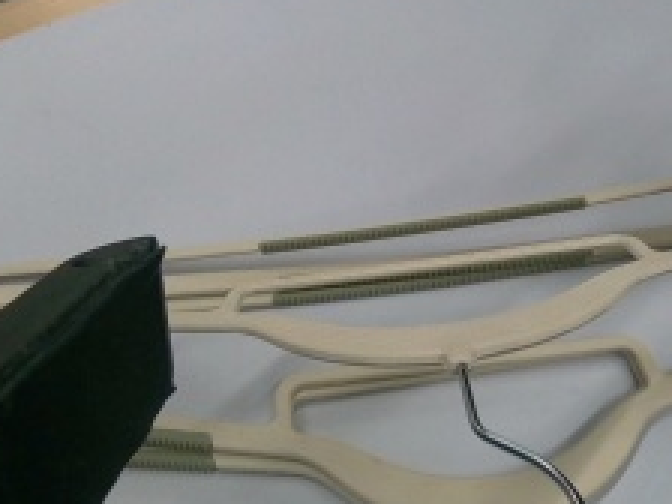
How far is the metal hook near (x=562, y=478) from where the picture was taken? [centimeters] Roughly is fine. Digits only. 24
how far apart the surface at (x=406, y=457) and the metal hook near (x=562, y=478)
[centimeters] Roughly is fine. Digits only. 6
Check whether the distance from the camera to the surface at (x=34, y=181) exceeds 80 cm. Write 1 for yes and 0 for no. 0
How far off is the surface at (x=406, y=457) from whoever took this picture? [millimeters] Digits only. 247
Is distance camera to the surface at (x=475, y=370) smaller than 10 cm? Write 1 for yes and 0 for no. 0
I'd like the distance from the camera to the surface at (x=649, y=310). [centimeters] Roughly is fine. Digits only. 29
